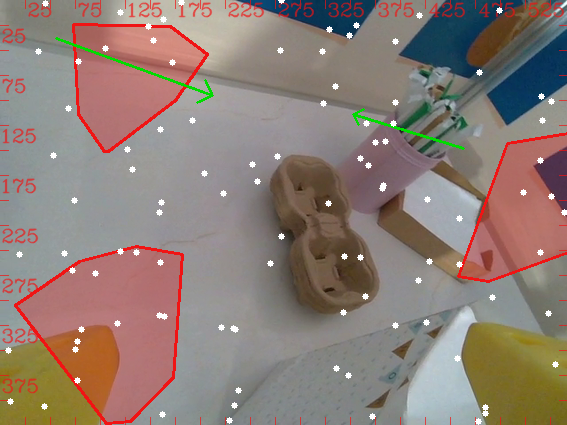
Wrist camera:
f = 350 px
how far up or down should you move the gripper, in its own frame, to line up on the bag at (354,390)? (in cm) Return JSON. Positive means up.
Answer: {"up_cm": -10.9}
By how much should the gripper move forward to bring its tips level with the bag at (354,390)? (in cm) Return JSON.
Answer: {"answer_cm": 6.8}
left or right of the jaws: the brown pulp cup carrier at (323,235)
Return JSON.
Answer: {"answer": "right"}
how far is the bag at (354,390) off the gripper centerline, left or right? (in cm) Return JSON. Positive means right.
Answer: {"right_cm": 3.9}
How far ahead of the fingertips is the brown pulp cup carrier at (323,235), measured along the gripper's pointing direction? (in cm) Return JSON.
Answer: {"answer_cm": 31.7}
